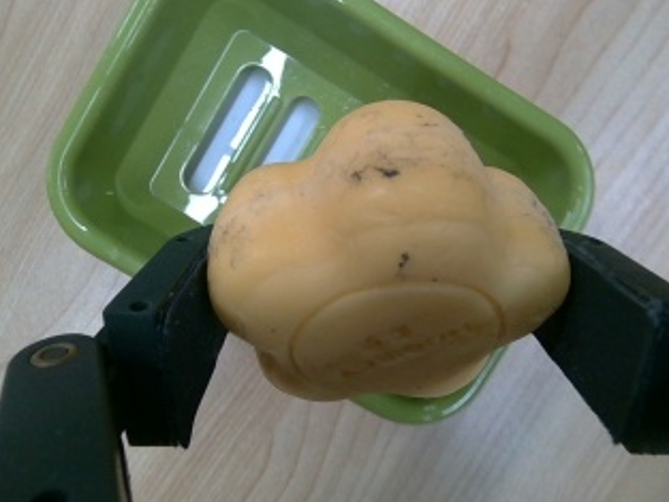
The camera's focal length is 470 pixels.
**Where along the depth axis is the green dish located at column 125, row 174, counting from the camera (cm)?**
In camera coordinates, the green dish located at column 125, row 174 has a depth of 13.3 cm.

**Where along the depth axis is the yellow soap located at column 383, row 251, counting from the camera (cm)?**
In camera coordinates, the yellow soap located at column 383, row 251 has a depth of 5.9 cm.

**Where along the depth axis is the surface at column 97, row 359, counting from the camera (cm)?**
In camera coordinates, the surface at column 97, row 359 has a depth of 6.7 cm.

**Where along the depth axis is the surface at column 550, row 268, counting from the camera (cm)?**
In camera coordinates, the surface at column 550, row 268 has a depth of 7.2 cm.

**Where along the depth axis is the surface at column 137, row 135, counting from the camera (cm)?**
In camera coordinates, the surface at column 137, row 135 has a depth of 13.2 cm.

**Where along the depth axis is the surface at column 405, row 385, counting from the camera (cm)?**
In camera coordinates, the surface at column 405, row 385 has a depth of 8.0 cm.

**Is it the surface at column 50, row 389 or the surface at column 112, row 77 that's closer to the camera?**
For the surface at column 50, row 389 versus the surface at column 112, row 77, closer to the camera is the surface at column 50, row 389.

